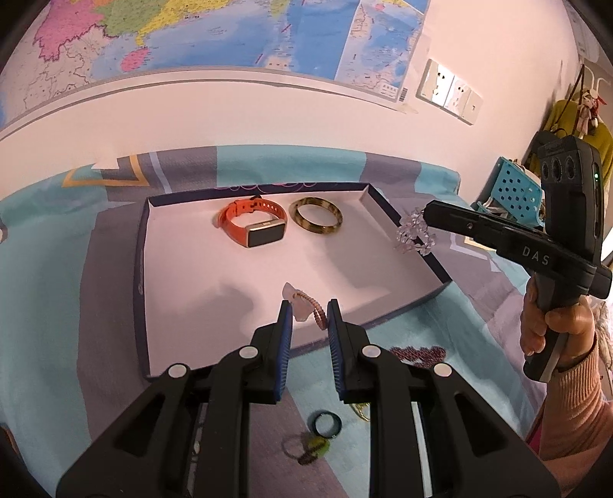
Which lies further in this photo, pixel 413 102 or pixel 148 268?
pixel 413 102

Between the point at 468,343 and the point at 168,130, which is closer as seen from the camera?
the point at 468,343

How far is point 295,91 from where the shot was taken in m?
0.28

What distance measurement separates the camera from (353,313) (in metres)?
0.21

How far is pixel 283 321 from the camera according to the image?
0.10 metres

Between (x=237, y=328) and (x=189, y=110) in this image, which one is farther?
(x=189, y=110)

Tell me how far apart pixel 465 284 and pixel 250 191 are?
12.34 inches

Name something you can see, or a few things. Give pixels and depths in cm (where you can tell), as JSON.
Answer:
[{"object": "orange smartwatch", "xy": [252, 226], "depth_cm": 21.9}, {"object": "green-stone ring", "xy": [308, 448]}, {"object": "clear crystal bracelet", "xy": [414, 233]}, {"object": "blue basket", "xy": [515, 191]}, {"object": "tortoiseshell bangle", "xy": [315, 219]}, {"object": "dark ring", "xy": [326, 423]}]

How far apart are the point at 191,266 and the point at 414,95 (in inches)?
17.93

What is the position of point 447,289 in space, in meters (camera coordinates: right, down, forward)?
(0.179, 0.053, 0.262)

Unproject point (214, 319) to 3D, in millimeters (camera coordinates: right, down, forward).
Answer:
(-75, 57, 171)

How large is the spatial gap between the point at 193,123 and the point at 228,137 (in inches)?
2.18

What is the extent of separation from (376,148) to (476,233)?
32.0 cm

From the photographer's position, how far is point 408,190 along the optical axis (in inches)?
19.44

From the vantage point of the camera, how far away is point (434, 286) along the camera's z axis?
246 mm

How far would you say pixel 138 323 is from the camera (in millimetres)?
125

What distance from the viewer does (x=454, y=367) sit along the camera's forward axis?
0.18 metres

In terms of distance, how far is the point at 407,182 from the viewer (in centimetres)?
47.9
